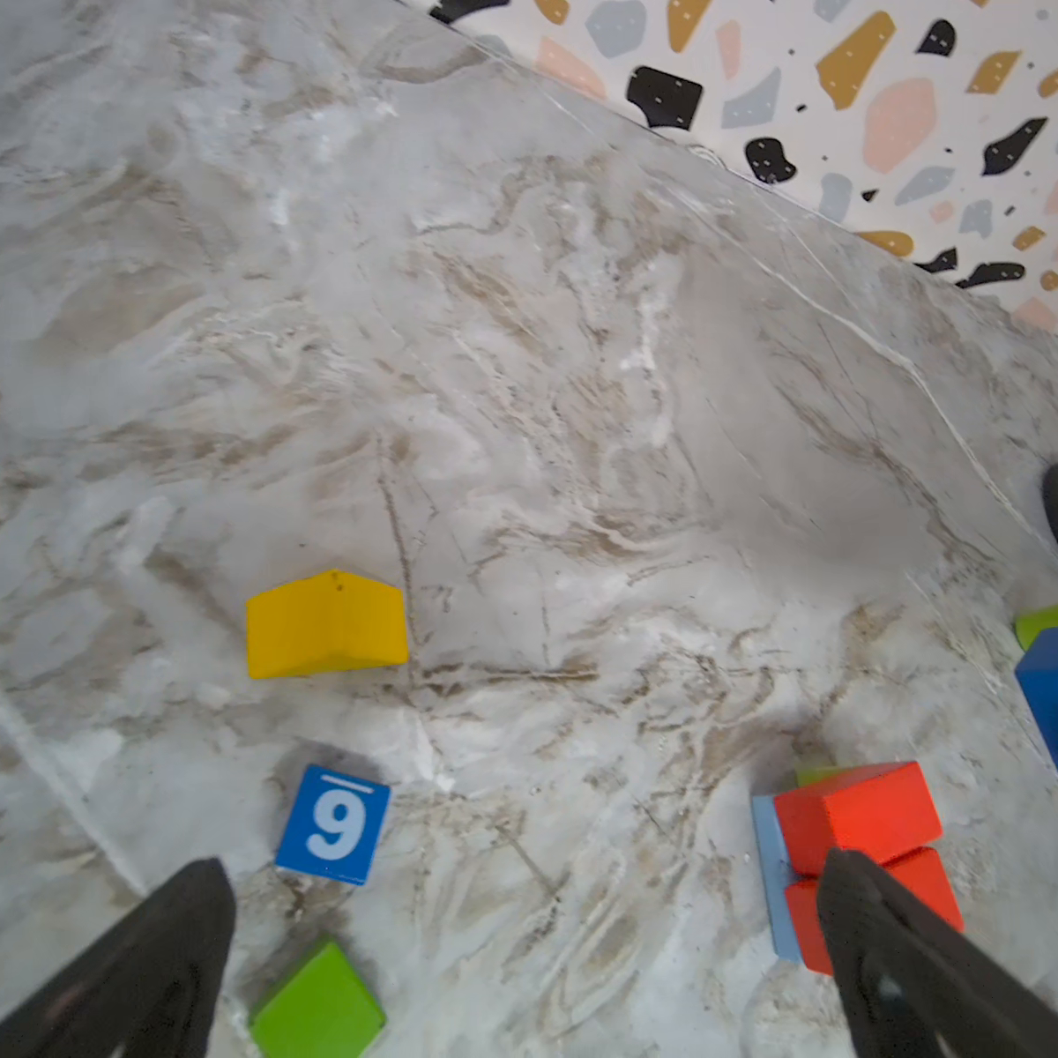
The camera is separated from the larger yellow block by 20.6 cm.
Straight-line distance, the green wooden cube @ (320,1019) to the larger yellow block @ (325,622): 11.3 cm.
The physical length of the larger yellow block comes to roughly 5.6 cm.
